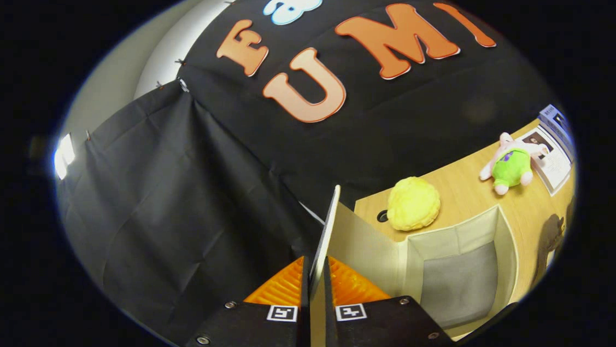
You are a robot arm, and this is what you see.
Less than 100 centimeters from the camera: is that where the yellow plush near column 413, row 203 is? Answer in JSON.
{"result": true}
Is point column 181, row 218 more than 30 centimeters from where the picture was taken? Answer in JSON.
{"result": true}
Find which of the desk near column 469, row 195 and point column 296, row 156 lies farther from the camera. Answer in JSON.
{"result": "point column 296, row 156"}
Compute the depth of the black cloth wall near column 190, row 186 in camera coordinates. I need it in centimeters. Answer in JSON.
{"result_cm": 70.5}
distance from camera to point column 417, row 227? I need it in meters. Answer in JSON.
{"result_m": 0.432}
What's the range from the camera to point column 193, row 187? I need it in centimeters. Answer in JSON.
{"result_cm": 71.2}
